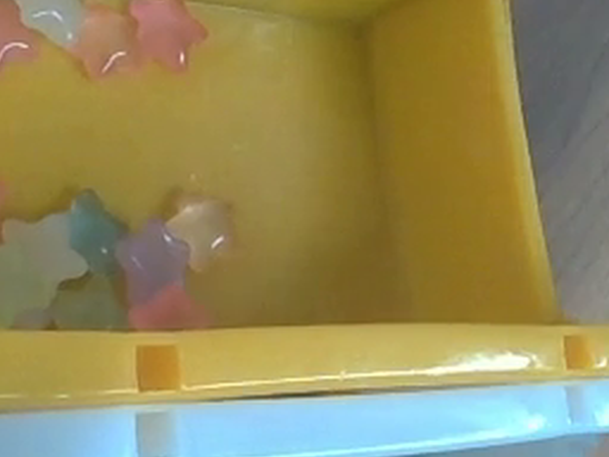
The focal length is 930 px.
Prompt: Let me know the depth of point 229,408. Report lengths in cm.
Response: approximately 13.8 cm

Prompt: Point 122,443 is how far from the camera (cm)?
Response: approximately 12.7 cm

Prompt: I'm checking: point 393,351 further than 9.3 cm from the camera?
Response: yes

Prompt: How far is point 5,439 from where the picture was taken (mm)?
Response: approximately 117 mm

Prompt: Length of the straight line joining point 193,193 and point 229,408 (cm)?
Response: approximately 10.5 cm

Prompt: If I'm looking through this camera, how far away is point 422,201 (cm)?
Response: approximately 26.1 cm

